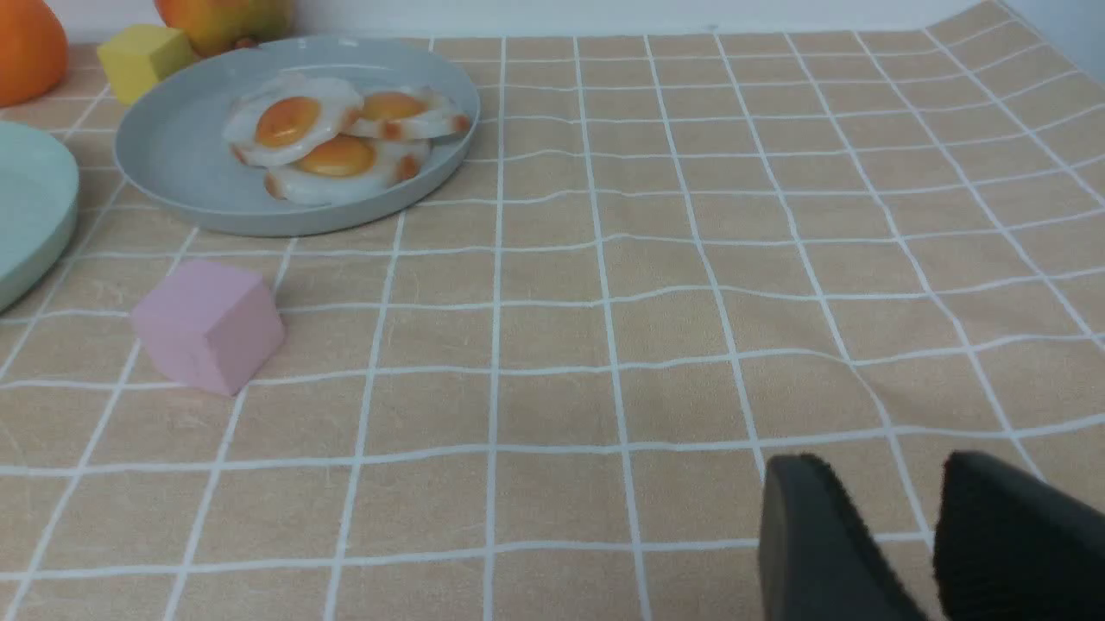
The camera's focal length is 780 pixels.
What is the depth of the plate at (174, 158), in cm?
39.7
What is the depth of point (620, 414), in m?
0.298
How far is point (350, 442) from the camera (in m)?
0.289
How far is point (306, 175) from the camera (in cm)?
39.8
